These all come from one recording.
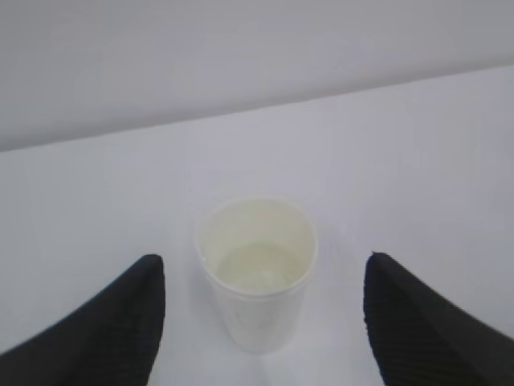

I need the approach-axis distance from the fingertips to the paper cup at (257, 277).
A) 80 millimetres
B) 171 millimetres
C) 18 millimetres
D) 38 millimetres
B)
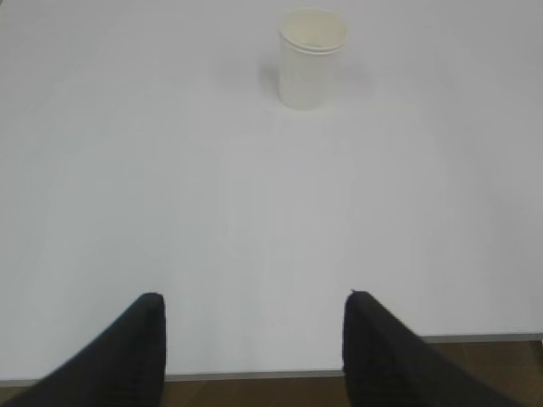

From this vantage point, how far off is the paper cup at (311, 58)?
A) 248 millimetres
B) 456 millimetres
B)
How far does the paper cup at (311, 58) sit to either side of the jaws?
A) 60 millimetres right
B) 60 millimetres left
A)
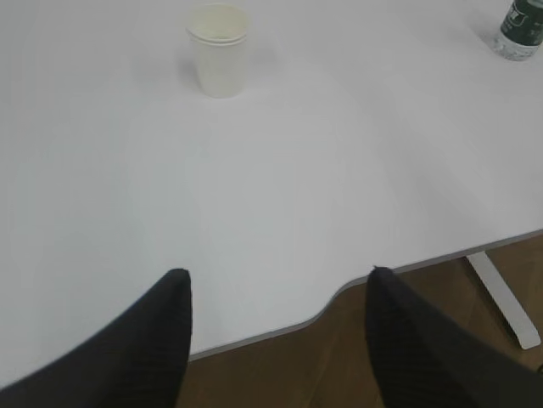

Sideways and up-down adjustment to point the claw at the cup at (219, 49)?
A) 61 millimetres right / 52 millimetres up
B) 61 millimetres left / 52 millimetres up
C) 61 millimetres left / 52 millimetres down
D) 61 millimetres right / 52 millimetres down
B)
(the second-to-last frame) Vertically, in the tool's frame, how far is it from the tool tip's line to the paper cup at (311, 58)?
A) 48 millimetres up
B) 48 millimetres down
A)
